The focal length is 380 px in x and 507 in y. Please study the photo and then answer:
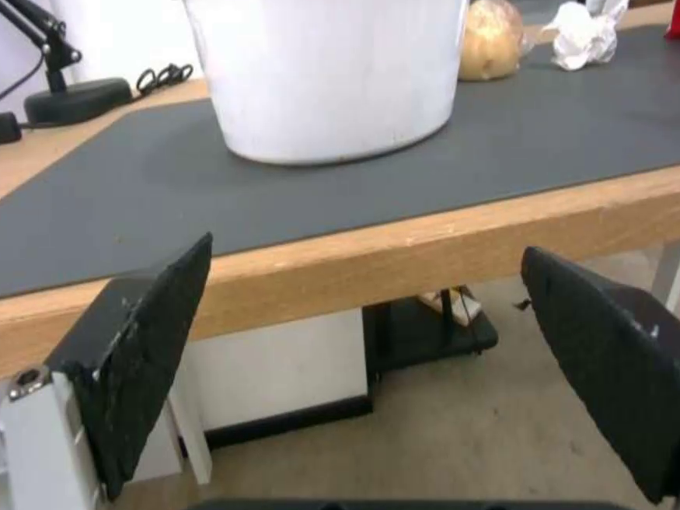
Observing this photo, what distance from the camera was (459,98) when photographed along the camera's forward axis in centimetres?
34.9

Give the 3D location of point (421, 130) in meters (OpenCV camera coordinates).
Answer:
(0.054, -0.063, 0.254)

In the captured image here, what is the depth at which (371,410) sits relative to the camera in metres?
1.12

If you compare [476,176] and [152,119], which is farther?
[152,119]

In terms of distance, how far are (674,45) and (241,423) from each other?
1.08 m

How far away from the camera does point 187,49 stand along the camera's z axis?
2.402 feet

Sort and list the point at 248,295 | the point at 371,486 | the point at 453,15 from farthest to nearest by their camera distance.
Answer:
1. the point at 371,486
2. the point at 453,15
3. the point at 248,295

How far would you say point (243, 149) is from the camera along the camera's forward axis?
27.0 centimetres

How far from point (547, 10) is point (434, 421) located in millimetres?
3089

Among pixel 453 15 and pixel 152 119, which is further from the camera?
pixel 152 119

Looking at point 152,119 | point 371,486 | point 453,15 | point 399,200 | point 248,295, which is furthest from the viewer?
point 371,486

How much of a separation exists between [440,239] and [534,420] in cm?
105.6

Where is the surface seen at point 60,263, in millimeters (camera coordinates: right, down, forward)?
(-136, 3, 180)

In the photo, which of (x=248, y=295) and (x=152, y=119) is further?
(x=152, y=119)

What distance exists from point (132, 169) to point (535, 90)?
34.8 centimetres

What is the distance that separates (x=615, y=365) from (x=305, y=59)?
182 millimetres

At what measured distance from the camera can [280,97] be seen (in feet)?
0.76

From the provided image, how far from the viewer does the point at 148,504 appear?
98.1cm

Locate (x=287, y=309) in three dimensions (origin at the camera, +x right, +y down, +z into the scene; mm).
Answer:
(-23, 18, 166)

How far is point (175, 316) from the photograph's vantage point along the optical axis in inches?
3.83

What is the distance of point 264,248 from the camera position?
173 mm

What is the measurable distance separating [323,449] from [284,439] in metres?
0.12

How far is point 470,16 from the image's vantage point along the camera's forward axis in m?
0.39
